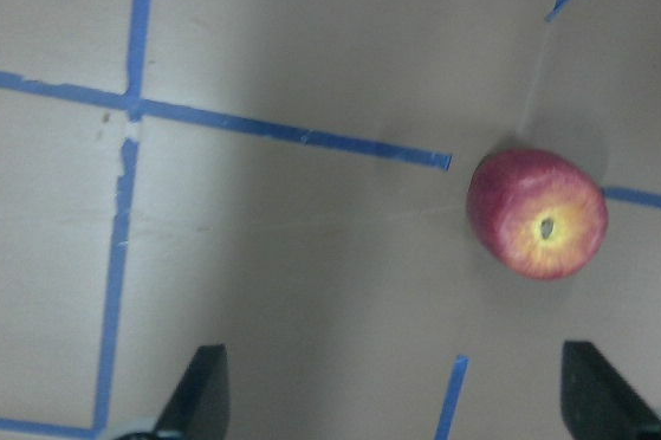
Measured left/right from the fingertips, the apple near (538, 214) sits 0.090 m right.
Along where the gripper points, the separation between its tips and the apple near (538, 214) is 0.140 m.
